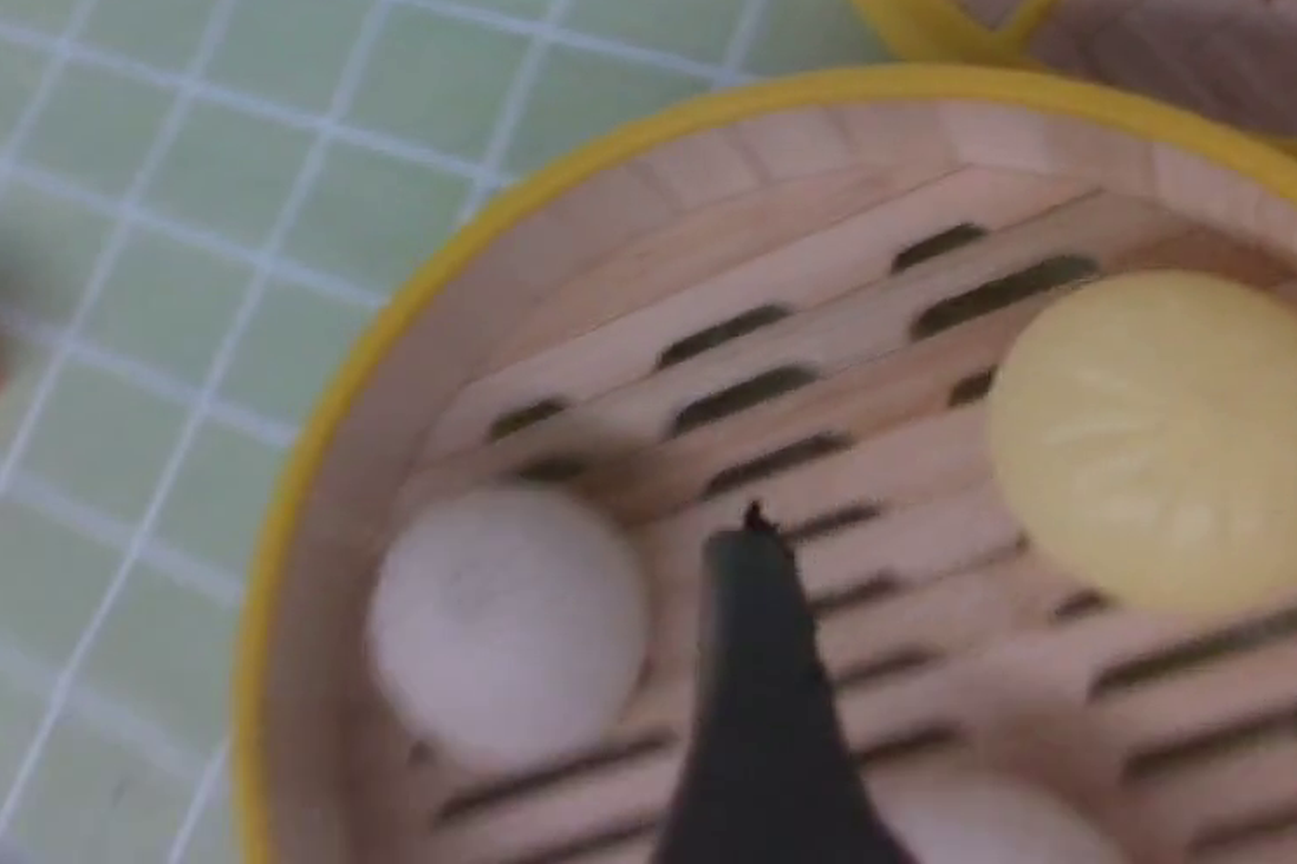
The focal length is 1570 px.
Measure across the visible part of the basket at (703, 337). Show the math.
True span ≈ 12.6 cm
Opposite edges: (875, 68), (875, 783)
Span in pixels = 783 - 68 = 715 px
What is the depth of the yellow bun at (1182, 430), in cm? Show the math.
True span ≈ 5.4 cm
Opposite edges: (1102, 590), (1254, 290)
Span in pixels = √((1254 - 1102)² + (590 - 290)²) = 336 px
Depth = focal length × true span / span in pixels = 1570 × 5.4 / 336 = 25.2 cm
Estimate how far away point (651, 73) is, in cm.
36.5
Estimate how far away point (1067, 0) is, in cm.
30.4
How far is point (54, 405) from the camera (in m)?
0.416
